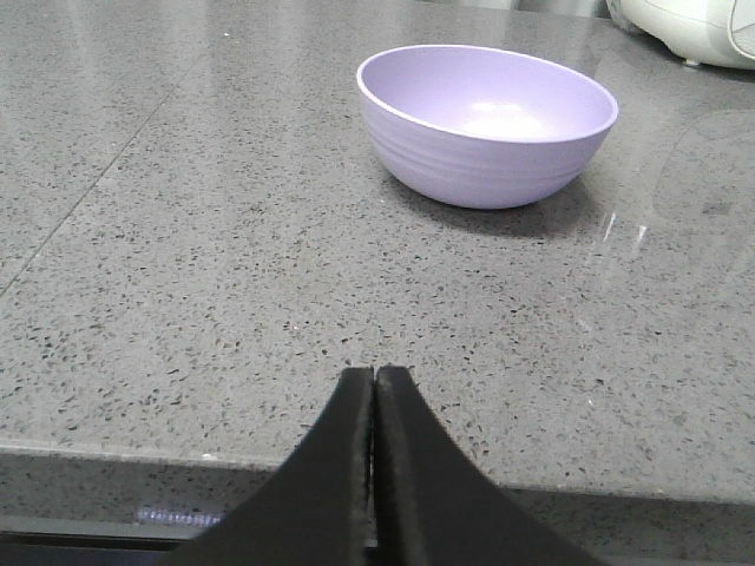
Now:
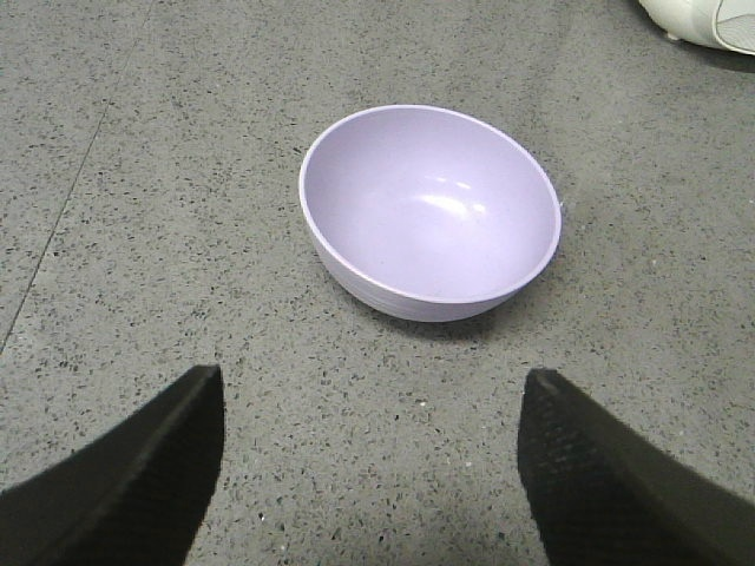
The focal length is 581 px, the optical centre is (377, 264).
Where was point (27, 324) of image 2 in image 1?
[87, 210]
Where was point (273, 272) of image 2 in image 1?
[328, 187]
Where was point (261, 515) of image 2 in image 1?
[324, 353]
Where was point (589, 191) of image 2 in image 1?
[637, 148]
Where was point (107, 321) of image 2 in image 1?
[166, 211]
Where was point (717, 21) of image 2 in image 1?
[732, 31]
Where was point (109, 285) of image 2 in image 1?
[169, 189]
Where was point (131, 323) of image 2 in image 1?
[189, 213]
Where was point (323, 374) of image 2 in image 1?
[384, 254]
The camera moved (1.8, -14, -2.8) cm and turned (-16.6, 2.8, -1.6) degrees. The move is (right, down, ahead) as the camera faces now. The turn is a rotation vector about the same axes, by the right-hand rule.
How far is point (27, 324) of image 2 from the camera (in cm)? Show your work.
Match in image 1: (87, 210)
Lens distortion: small
Without the rotation = (87, 210) rotated by (16.6, -2.8, 1.6) degrees = (31, 16)
Shift in y = 16 - 324 = -308 px
Pixels from centre = 16 - 264 = -248 px
Depth = (focal length * move down - pixels from centre * move ahead) / shift = (581 * (-14) - (-248) * (-2.8)) / (-308) = (-8134 - 694.4) / (-308) = -8828.4 / (-308) = 28.7 cm
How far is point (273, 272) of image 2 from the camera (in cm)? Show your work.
Match in image 1: (328, 187)
Lens distortion: small
Without the rotation = (328, 187) rotated by (16.6, -2.8, 1.6) degrees = (298, 1)
Shift in y = 1 - 272 = -271 px
Pixels from centre = 1 - 264 = -263 px
Depth = (focal length * move down - pixels from centre * move ahead) / shift = (581 * (-14) - (-263) * (-2.8)) / (-271) = (-8134 - 736.4) / (-271) = -8870.4 / (-271) = 32.7 cm
